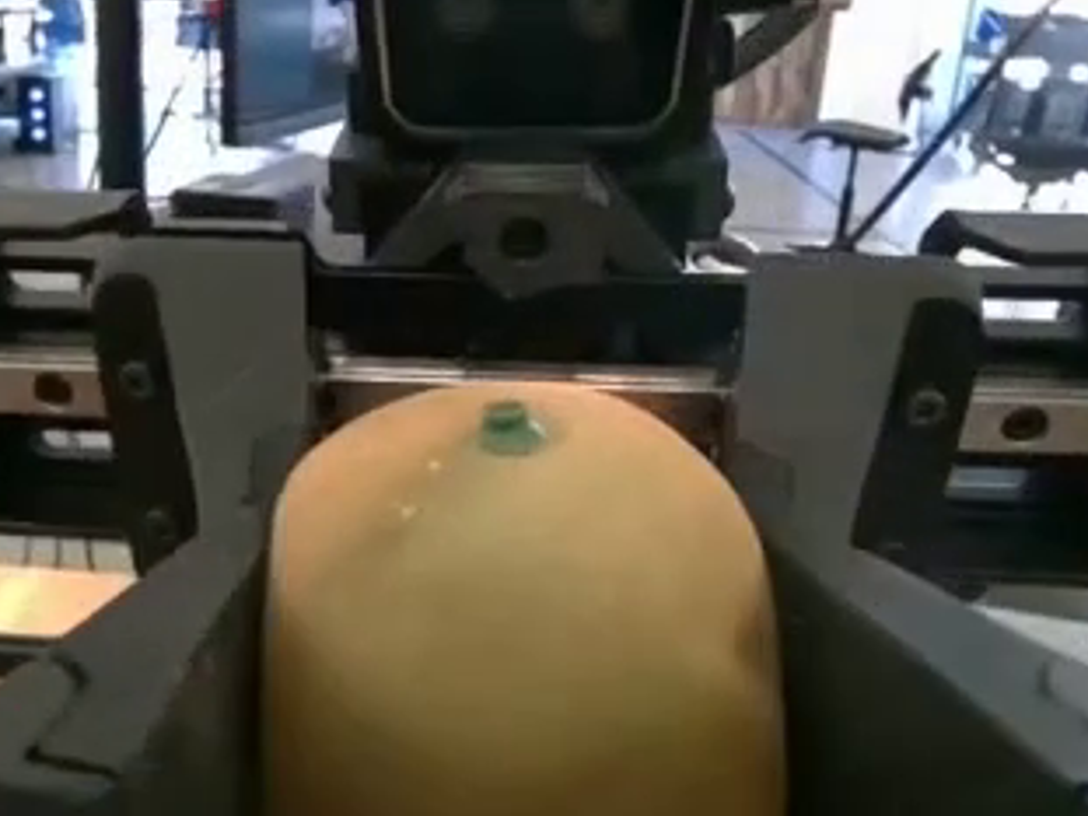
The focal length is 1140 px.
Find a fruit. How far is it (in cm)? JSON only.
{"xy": [523, 656], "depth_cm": 8.4}
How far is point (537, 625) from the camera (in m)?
0.085
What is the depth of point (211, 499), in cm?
14.5
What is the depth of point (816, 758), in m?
0.092
